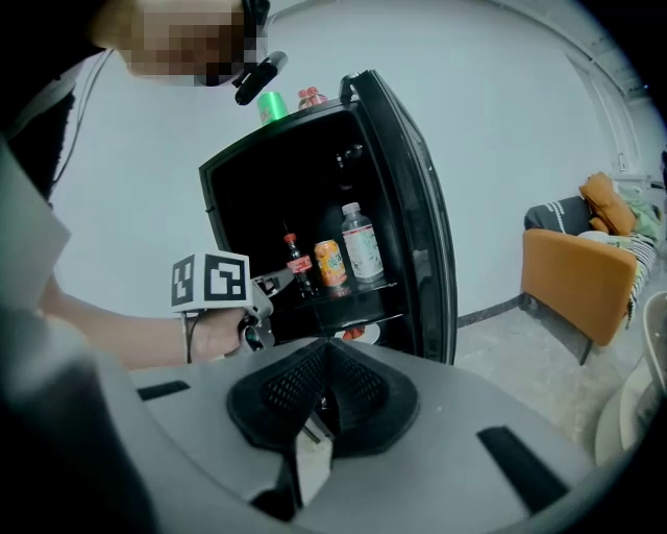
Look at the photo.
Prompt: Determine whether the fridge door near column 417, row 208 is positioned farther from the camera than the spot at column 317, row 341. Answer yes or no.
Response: Yes.

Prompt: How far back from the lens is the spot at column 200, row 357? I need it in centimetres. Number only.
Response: 13.9

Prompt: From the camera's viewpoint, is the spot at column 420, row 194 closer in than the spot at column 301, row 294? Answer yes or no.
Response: Yes.

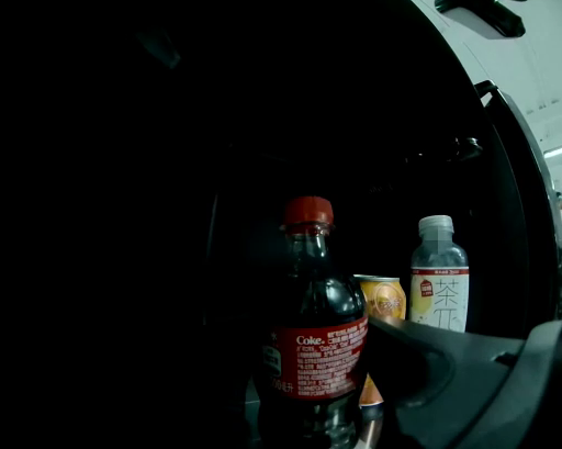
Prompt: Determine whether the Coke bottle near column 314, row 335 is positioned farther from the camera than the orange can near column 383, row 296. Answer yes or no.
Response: No.

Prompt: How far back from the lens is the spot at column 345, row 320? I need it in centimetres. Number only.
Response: 5.9

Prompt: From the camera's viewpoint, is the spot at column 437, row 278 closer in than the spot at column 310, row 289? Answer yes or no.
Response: No.

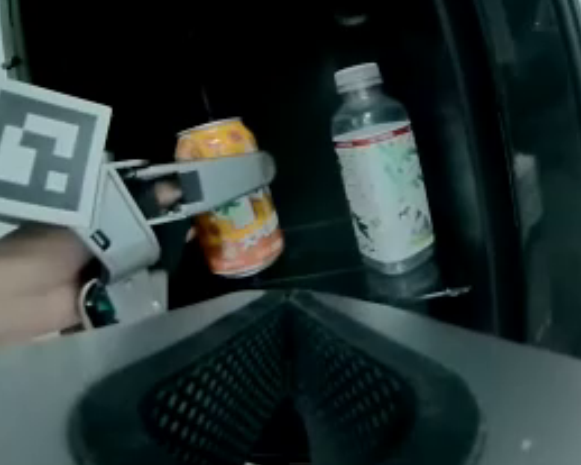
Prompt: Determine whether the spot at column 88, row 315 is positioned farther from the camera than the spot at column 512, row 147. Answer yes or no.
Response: Yes.

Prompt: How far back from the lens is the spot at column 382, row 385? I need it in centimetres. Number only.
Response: 7.7

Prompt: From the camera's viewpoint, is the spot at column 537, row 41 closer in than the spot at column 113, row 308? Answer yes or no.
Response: Yes.

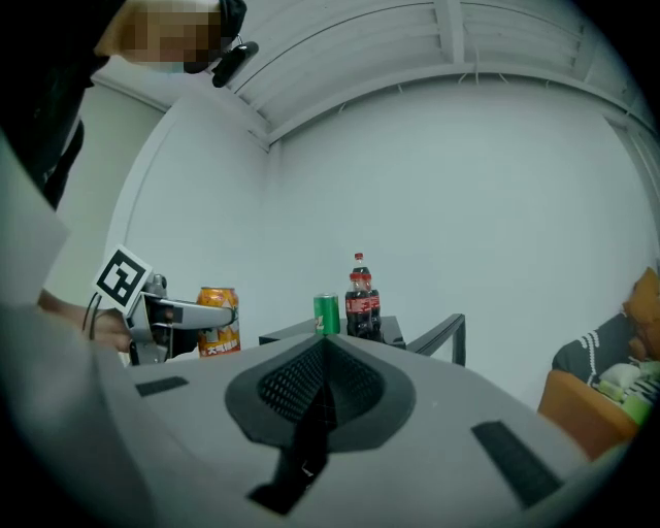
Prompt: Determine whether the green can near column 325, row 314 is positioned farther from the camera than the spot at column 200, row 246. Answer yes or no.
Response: No.

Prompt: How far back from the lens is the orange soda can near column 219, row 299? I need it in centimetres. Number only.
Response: 18.6

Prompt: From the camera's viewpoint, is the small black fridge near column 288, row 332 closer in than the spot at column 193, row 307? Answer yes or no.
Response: No.

